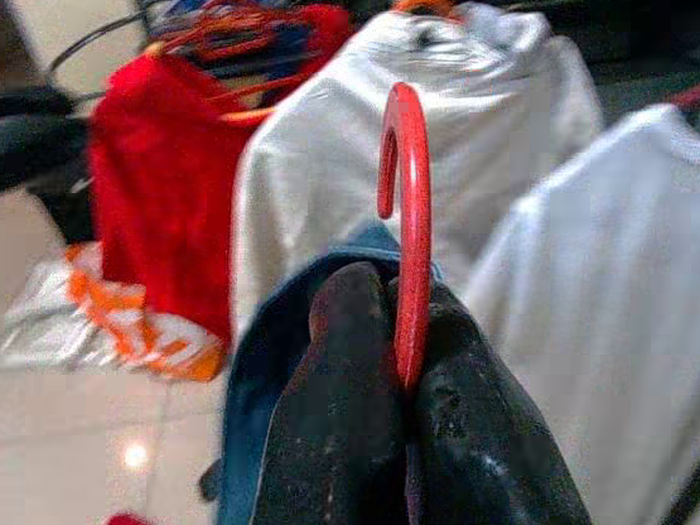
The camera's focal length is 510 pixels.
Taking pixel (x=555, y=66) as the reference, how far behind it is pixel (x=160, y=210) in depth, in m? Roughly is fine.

about 0.12m

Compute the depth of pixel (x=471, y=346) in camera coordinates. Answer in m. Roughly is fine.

about 0.07m

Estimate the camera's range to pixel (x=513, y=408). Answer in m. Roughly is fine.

about 0.06m

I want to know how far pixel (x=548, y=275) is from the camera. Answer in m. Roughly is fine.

about 0.40m

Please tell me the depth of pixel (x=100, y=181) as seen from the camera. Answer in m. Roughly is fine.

about 0.59m

